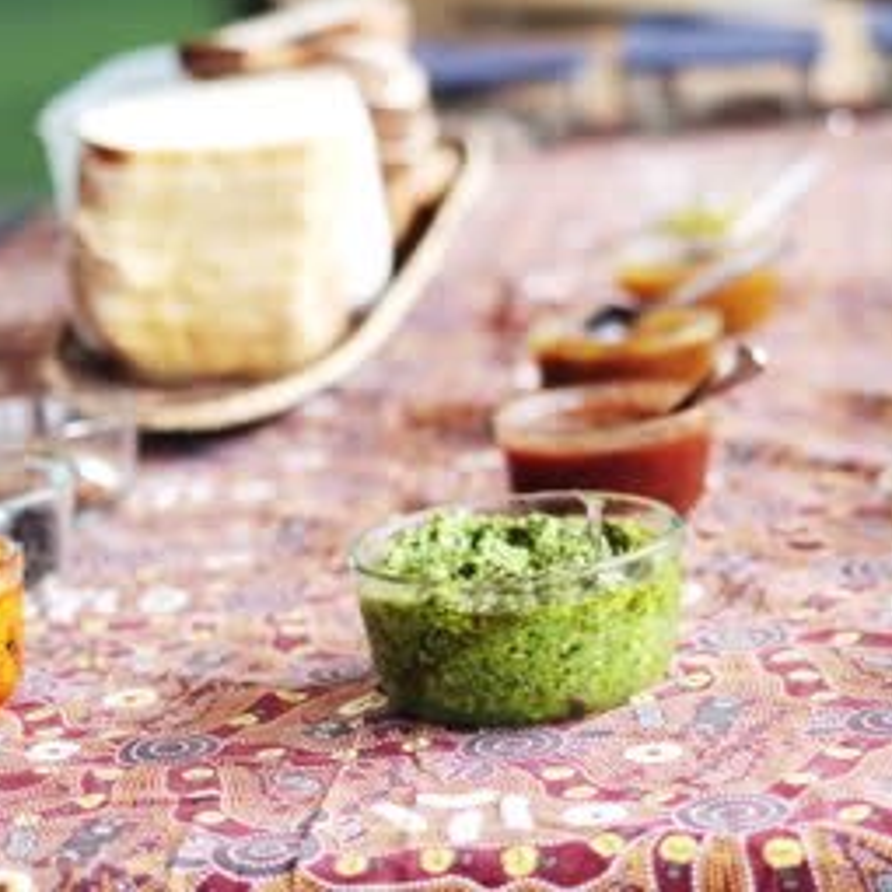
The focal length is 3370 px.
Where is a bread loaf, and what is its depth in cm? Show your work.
Pixel: (229, 225)
Opposite edges: (82, 334), (369, 124)
Apparent span = √((369 − 82)² + (334 − 124)²) = 356 px
Actual span ≈ 18.4 cm
Distance from the camera = focal length × actual span ÷ apparent span = 3370 × 18.4 ÷ 356 = 174.2 cm
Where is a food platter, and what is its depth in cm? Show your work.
Pixel: (292, 386)
Opposite edges: (78, 404), (487, 173)
Apparent span = √((487 − 78)² + (404 − 173)²) = 470 px
Actual span ≈ 25.0 cm
Distance from the camera = focal length × actual span ÷ apparent span = 3370 × 25.0 ÷ 470 = 179.3 cm
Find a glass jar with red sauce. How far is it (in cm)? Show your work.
Pixel: (606, 442)
Opposite edges: (494, 432), (708, 449)
Apparent span = √((708 − 494)² + (449 − 432)²) = 215 px
Actual span ≈ 9.7 cm
Distance from the camera = focal length × actual span ÷ apparent span = 3370 × 9.7 ÷ 215 = 152.0 cm
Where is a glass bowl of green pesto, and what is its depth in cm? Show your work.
Pixel: (522, 606)
Opposite edges: (365, 627), (680, 585)
Apparent span = √((680 − 365)² + (627 − 585)²) = 318 px
Actual span ≈ 12.2 cm
Distance from the camera = focal length × actual span ÷ apparent span = 3370 × 12.2 ÷ 318 = 129.3 cm
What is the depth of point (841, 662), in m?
1.339
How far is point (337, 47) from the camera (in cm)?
197.4
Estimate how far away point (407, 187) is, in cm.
194.3
